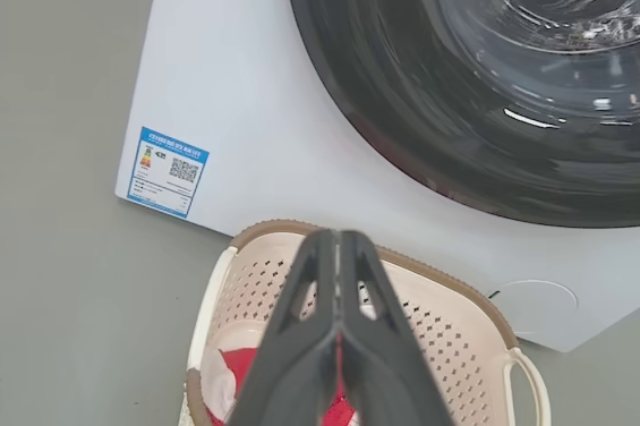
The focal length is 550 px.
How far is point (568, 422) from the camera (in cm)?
66.8
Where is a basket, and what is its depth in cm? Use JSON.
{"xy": [460, 326], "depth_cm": 55.2}
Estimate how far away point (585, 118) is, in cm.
46.1
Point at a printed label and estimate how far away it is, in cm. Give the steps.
Position in the image: (168, 160)
Endpoints: (135, 163), (197, 185)
Size in pixels = sqrt((197 - 135)^2 + (185 - 163)^2) = 66 px
Actual size ≈ 6.4 cm
Distance = focal length * actual size / size in pixels = 550 * 6.4 / 66 = 53.3 cm
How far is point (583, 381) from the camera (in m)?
0.720
